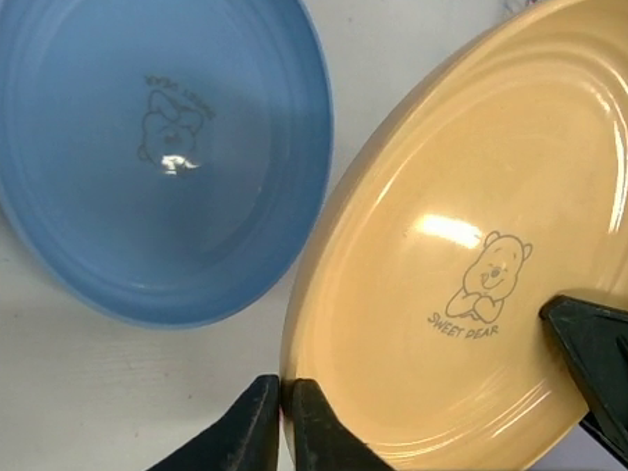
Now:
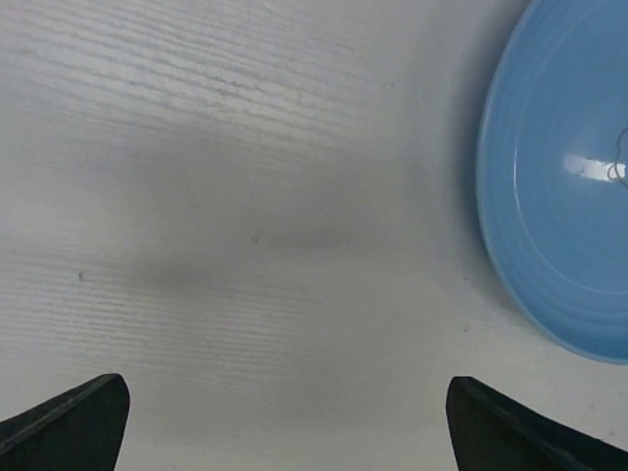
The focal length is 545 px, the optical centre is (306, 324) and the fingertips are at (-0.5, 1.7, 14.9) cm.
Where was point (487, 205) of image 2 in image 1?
[5, 190]
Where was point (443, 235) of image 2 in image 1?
out of view
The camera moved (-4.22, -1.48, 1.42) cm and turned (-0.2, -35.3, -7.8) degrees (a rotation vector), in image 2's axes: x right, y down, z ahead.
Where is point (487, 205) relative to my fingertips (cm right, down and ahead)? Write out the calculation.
Same point in image 1: (5, 190)
Lens distortion: small
Without the rotation = (5, 190) rotated by (0.2, 35.3, 7.8) degrees = (384, 190)
Shift in x = 384 - 487 = -103 px
Pixels from centre = 384 - 306 = 78 px
Depth = (focal length * move right - pixels from centre * move ahead) / shift = (545 * (-4.22) - 78 * 1.42) / (-103) = (-2299.9 - 110.76) / (-103) = -2410.66 / (-103) = 23.4 cm
Right of the camera = (x - centre x) * depth / focal length = (487 - 306) * 23.4 / 545 = 7.8 cm
Down from the camera = (y - centre y) * depth / focal length = (205 - 324) * 23.4 / 545 = -5.1 cm
Offset = (right, down, depth) - fingertips = (7.8, -5.1, 23.4) - (-0.5, 1.7, 14.9) = (8.3, -6.8, 8.5) cm
Would closing now pinch that exact spot? no
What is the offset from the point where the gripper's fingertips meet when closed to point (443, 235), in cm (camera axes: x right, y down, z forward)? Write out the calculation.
Same point in image 1: out of view, so can't triangulate
Depth ≈ 24.8 cm
Right of the camera = (x - centre x) * depth / focal length = (443 - 306) * 24.8 / 545 = 6.2 cm
Down from the camera = (y - centre y) * depth / focal length = (235 - 324) * 24.8 / 545 = -4.0 cm
Offset = (right, down, depth) - fingertips = (6.2, -4.0, 24.8) - (-0.5, 1.7, 14.9) = (6.7, -5.7, 9.9) cm
Would closing now pinch that exact spot? no
